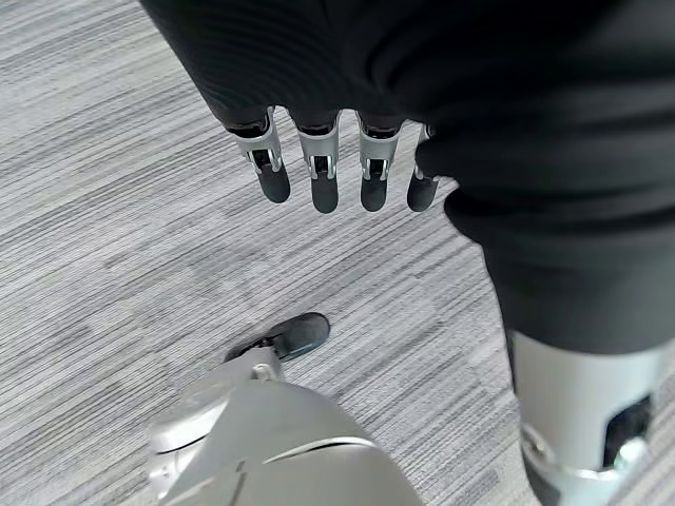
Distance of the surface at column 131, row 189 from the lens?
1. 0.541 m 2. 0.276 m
1.

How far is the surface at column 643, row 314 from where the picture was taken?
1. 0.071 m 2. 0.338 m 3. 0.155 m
1.

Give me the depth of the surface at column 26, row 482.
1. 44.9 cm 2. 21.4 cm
1.

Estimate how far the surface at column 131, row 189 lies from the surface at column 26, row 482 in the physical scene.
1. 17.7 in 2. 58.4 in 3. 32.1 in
1.

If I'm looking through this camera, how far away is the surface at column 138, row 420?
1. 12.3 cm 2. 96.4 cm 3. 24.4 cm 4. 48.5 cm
4.

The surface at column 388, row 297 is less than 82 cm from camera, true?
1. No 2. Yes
2.

